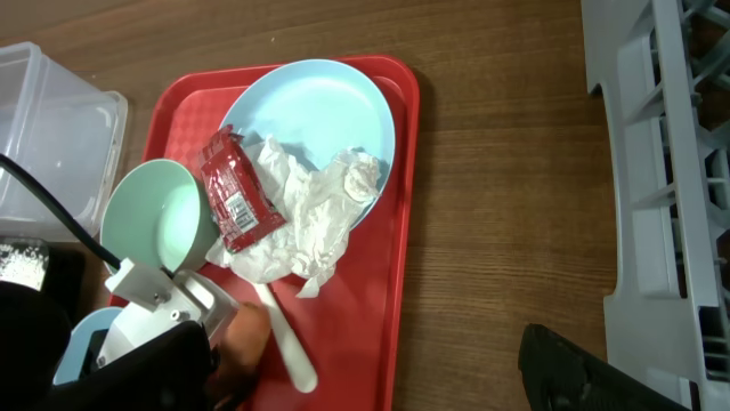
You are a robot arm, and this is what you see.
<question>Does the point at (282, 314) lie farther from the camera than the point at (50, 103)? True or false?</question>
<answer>False</answer>
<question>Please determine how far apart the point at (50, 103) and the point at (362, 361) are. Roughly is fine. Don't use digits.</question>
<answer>Forty centimetres</answer>
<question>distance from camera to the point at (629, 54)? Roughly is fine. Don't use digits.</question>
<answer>Twenty-two centimetres</answer>
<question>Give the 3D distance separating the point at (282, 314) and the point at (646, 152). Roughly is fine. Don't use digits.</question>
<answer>Twenty-eight centimetres</answer>
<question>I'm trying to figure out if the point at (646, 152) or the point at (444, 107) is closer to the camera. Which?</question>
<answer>The point at (646, 152)</answer>
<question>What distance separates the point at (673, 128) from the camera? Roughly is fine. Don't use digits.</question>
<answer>Seventeen centimetres</answer>
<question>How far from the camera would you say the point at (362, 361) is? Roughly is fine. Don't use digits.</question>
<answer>Twenty-nine centimetres</answer>
